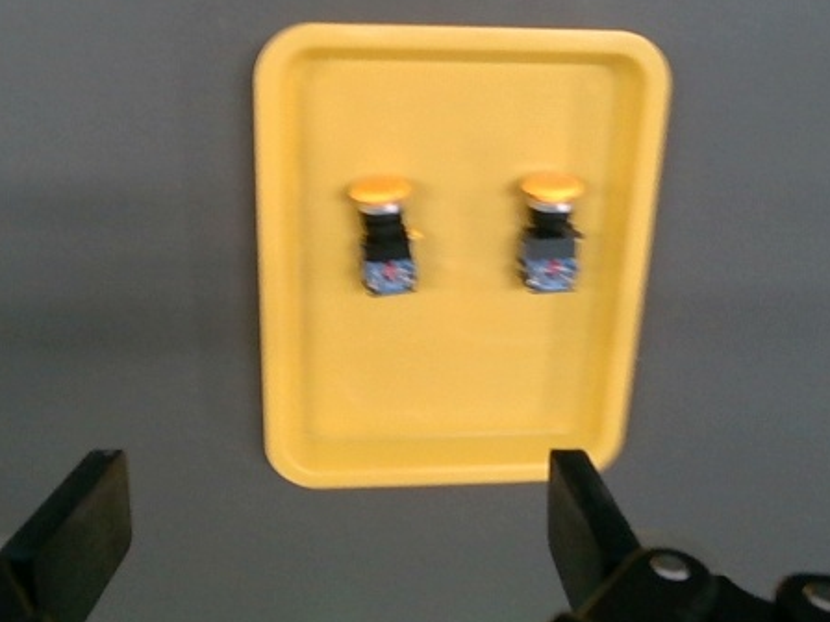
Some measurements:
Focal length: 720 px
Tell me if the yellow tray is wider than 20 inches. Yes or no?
no
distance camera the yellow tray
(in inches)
19.2
